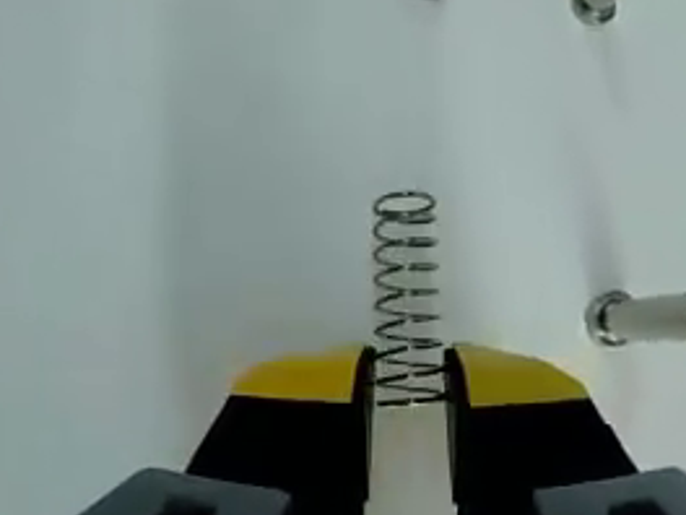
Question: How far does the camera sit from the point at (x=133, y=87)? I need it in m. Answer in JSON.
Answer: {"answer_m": 0.170}

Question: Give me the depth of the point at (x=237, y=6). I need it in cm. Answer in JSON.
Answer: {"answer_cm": 17.4}

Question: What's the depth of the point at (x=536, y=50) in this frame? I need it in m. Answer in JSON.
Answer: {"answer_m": 0.170}

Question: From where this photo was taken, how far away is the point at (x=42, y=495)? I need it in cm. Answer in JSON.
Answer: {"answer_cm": 15.0}

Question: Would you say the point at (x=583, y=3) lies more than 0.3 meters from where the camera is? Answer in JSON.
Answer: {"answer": false}

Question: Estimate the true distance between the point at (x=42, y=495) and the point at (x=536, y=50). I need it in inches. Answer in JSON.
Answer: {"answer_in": 8.8}

